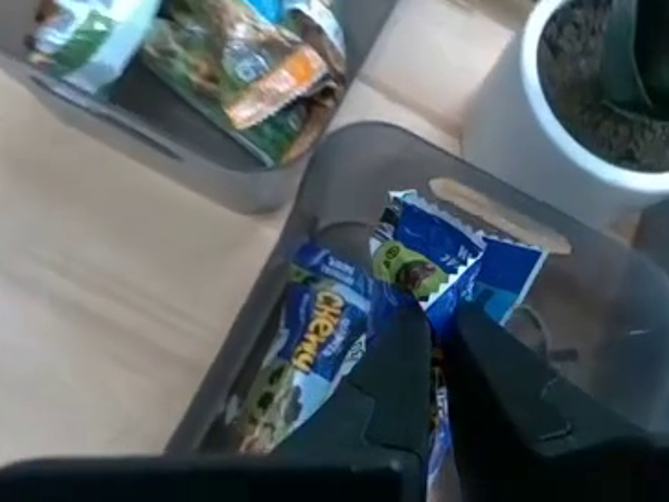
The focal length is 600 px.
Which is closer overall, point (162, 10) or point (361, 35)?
point (162, 10)

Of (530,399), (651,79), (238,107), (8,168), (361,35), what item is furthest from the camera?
(361,35)

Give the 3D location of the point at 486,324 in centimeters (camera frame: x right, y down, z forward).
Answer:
(2.4, 1.1, 9.2)

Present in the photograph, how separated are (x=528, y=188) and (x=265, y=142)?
109mm

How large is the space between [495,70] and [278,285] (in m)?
0.130

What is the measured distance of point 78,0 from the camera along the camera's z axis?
22.7 cm

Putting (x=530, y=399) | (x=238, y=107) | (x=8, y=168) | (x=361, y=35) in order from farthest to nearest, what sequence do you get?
(x=361, y=35)
(x=8, y=168)
(x=238, y=107)
(x=530, y=399)

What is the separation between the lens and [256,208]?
0.855ft

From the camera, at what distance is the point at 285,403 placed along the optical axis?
0.743 ft

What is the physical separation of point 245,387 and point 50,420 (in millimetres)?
75

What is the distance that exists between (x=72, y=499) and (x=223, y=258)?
0.756ft

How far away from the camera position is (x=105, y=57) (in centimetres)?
22.5

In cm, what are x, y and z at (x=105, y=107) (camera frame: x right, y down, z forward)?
(-7.8, -4.9, 20.8)

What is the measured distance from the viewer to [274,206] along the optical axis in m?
0.261

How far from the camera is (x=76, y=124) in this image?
0.869ft

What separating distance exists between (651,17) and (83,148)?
227 millimetres

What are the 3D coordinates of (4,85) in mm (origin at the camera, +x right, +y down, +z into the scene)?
(-144, -73, 267)

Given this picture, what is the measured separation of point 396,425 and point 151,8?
22.9 cm

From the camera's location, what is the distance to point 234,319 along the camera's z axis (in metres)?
0.260

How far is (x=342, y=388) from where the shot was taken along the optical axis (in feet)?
0.239

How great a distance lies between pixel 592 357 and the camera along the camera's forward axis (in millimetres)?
269

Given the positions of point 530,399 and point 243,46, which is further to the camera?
point 243,46

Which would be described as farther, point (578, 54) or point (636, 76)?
point (578, 54)
